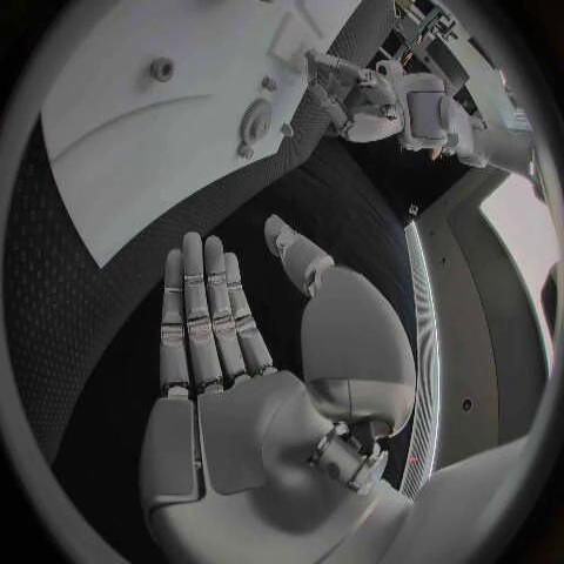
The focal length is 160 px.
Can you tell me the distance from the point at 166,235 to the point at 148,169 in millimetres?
103

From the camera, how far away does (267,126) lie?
0.20m

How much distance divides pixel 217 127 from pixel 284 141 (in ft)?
0.86

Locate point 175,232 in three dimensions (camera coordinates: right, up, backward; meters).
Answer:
(-0.155, 0.061, -0.207)

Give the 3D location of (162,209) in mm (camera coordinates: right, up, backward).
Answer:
(-137, 69, -152)

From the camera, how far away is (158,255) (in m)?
0.20

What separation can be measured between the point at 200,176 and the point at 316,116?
1.423 feet

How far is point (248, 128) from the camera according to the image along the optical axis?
0.580ft

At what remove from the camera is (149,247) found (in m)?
0.17

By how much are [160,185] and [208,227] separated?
0.567 feet

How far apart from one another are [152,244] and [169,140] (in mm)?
117

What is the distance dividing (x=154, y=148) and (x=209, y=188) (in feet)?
0.43

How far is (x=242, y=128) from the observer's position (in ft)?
0.58

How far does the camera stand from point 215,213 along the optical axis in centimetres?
29.1

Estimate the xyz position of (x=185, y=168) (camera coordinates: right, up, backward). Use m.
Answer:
(-0.106, 0.104, -0.145)

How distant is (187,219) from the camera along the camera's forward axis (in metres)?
0.22

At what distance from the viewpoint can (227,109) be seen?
0.446 ft

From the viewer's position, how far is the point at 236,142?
19.5 cm
